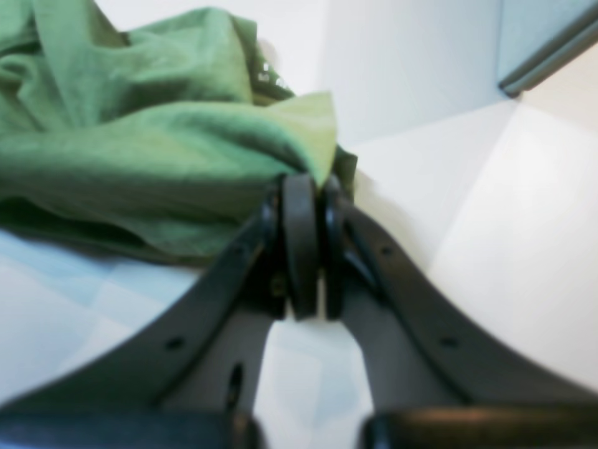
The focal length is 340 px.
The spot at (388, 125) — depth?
263 mm
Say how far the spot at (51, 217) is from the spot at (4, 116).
60 mm
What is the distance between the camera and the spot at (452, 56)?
282 mm
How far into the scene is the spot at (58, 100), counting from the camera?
199 mm
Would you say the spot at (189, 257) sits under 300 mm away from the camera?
Yes
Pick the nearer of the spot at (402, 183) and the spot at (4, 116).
The spot at (4, 116)
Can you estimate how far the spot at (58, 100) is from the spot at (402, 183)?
226 mm
